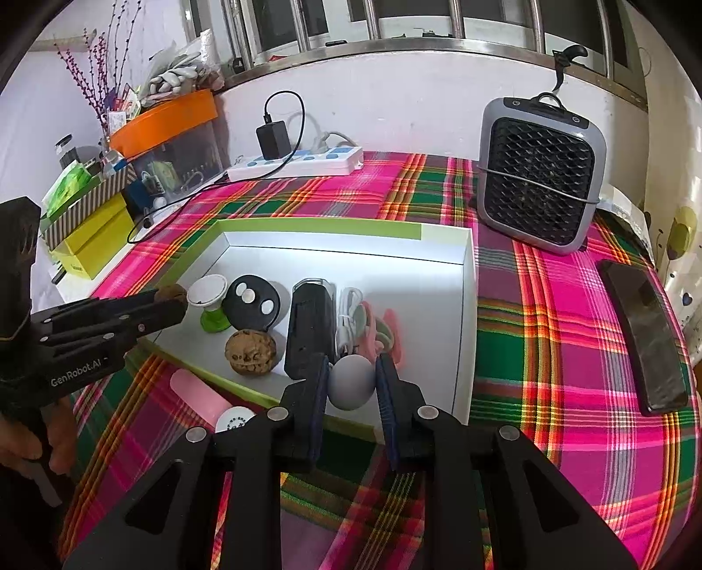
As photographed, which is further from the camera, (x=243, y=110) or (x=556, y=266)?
(x=243, y=110)

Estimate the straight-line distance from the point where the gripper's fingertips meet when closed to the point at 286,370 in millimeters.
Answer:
40

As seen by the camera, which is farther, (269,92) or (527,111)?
(269,92)

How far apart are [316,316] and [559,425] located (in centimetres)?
16.3

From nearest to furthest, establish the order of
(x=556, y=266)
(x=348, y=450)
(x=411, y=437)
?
(x=411, y=437) → (x=348, y=450) → (x=556, y=266)

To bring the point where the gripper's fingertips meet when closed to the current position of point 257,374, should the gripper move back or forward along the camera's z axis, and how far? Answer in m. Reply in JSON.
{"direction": "forward", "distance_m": 0.024}

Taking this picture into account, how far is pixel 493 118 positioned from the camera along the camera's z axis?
0.17 meters

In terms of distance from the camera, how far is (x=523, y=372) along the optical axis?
135mm

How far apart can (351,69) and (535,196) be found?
0.38 m

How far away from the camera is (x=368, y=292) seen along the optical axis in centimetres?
19.8

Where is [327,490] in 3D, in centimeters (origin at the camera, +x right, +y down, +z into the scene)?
(-1.1, 9.8, 10.9)

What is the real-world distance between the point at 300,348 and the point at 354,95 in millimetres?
448

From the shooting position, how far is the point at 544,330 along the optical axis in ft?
0.49

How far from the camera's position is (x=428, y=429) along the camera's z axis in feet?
0.23

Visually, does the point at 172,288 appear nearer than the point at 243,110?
Yes

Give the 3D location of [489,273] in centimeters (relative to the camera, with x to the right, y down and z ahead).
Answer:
(11.3, -1.7, 19.6)

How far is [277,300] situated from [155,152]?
0.48 m

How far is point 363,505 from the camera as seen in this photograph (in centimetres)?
10.1

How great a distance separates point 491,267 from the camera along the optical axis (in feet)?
0.66

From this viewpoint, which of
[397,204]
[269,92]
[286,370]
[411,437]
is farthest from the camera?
[269,92]

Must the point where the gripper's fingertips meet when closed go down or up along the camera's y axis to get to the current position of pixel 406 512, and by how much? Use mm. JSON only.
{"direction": "down", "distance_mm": 67}

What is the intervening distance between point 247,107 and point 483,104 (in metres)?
0.47

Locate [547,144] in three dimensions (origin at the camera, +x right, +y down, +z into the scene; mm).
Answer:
(155, -117, 144)

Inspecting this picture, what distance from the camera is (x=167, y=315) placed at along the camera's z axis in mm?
152

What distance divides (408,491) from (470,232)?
0.551ft

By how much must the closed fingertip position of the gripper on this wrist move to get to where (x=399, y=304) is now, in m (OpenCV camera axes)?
(0.034, -0.029, 0.056)

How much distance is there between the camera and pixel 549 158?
15.0cm
